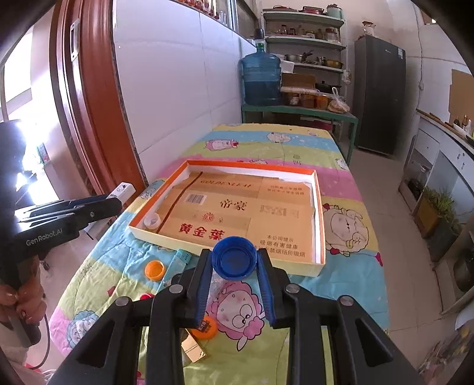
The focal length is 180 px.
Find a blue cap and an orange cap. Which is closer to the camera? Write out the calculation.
Blue cap: at (234, 254), depth ≈ 11.8 cm
Orange cap: at (155, 269), depth ≈ 23.2 cm
Compare the depths: 11.8 < 23.2
Closer to the camera: blue cap
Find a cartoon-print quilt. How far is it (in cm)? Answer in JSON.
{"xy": [111, 273], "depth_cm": 22.9}
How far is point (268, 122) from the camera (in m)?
1.831
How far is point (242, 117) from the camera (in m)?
1.173
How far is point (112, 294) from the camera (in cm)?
20.1
